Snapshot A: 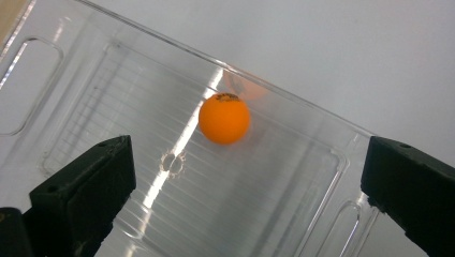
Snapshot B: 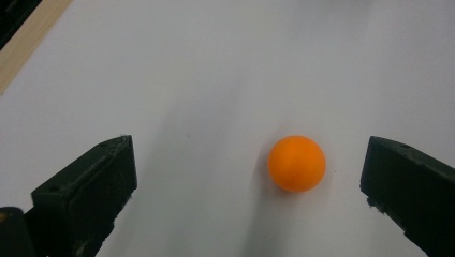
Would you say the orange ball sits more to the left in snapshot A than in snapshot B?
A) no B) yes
B)
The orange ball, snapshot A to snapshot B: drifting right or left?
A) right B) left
A)
